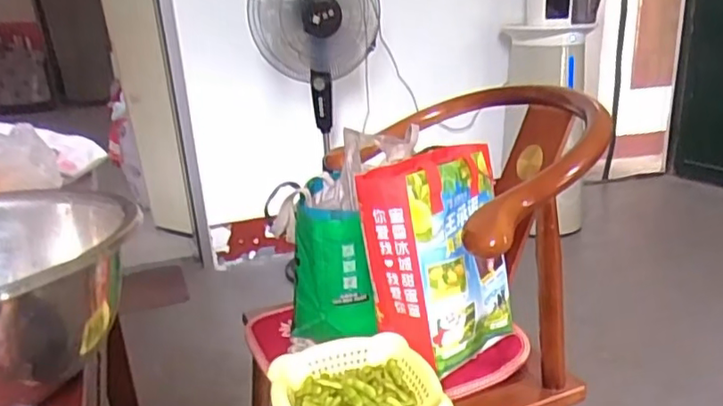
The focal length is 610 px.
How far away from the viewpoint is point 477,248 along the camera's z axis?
2.361 ft

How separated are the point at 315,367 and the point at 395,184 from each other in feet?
0.931

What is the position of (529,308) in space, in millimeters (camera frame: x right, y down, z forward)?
(283, 177, 983)

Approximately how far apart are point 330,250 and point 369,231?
87 mm

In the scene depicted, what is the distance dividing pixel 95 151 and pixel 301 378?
0.472m

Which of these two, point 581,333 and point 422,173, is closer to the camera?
point 422,173

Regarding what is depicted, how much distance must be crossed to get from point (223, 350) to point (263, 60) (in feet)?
3.040

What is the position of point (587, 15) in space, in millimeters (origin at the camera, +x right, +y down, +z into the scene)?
(1004, -828, 2651)

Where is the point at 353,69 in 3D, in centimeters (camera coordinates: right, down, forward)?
(-2.0, -45.4, 213.6)

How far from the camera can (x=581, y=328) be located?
1819 millimetres

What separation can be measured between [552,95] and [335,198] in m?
0.415

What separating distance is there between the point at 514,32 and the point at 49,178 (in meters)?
2.046

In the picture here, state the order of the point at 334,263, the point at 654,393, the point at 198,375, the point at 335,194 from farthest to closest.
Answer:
the point at 198,375 > the point at 654,393 > the point at 335,194 > the point at 334,263

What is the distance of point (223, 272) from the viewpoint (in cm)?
247.1

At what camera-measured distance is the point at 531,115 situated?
41.89 inches

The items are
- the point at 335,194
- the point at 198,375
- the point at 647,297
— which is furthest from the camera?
the point at 647,297

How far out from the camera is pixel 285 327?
1.087 m

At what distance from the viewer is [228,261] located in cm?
249.8

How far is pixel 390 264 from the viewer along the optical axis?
0.858 metres

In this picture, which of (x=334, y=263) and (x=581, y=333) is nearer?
(x=334, y=263)

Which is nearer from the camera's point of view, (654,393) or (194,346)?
(654,393)

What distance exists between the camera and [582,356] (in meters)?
1.734

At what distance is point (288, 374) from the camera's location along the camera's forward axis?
2.710 feet
